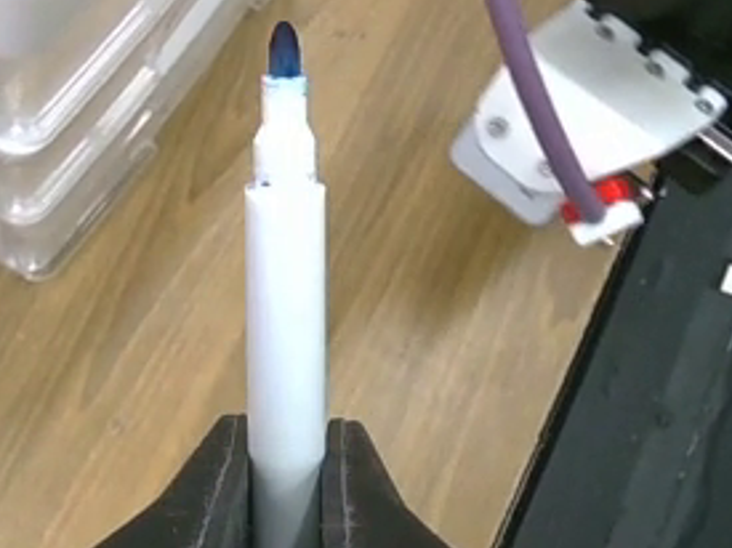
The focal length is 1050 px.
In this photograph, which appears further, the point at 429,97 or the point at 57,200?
the point at 429,97

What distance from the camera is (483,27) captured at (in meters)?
0.510

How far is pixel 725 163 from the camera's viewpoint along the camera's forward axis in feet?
1.138

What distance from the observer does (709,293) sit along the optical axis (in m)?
0.509

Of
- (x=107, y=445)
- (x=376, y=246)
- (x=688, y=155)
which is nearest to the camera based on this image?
(x=688, y=155)

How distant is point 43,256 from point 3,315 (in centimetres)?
3.1

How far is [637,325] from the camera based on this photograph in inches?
19.44

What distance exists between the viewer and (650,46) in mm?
334

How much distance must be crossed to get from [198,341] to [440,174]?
138 mm

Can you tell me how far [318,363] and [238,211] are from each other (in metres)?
0.334

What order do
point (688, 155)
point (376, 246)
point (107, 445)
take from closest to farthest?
point (688, 155), point (107, 445), point (376, 246)

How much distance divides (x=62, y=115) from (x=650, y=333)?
1.007 feet

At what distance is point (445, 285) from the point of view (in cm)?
47.0

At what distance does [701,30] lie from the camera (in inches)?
13.06

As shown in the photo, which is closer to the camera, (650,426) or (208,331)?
(208,331)

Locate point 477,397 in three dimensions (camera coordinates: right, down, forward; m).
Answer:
(0.049, 0.055, 0.462)

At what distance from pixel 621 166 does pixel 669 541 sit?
0.747ft

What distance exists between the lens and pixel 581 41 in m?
0.328

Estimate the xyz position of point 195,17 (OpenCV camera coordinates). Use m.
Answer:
(-0.063, -0.094, 0.384)

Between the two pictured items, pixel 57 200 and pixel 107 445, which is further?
pixel 107 445

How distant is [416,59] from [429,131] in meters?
0.036

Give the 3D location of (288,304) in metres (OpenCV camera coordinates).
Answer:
(-0.009, 0.004, 0.120)

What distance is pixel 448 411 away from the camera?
1.495 ft
